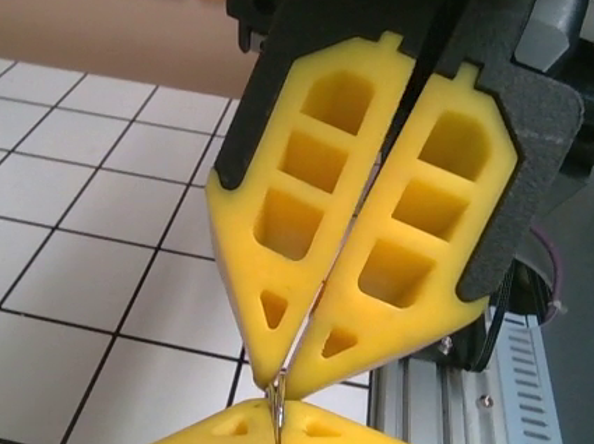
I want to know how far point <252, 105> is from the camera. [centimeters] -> 9.8
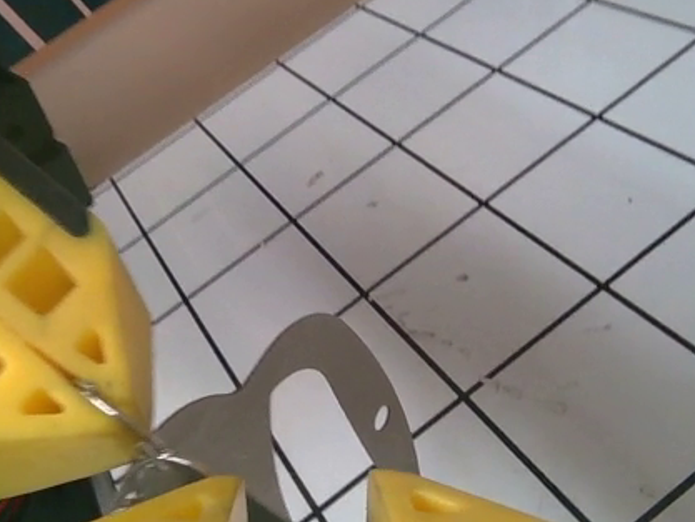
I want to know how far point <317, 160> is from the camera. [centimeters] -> 53.4
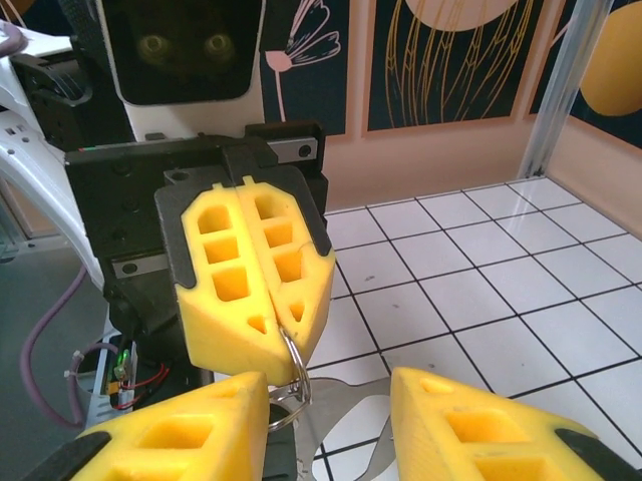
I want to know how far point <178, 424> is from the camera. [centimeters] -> 7.1
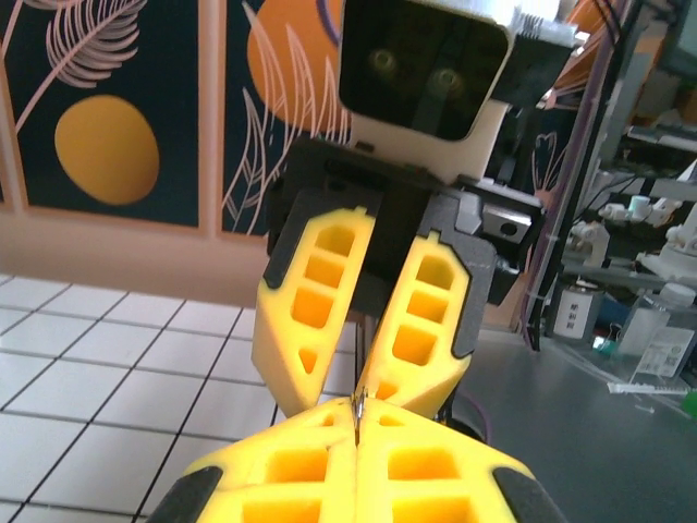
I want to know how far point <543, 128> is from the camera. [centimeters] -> 67.6
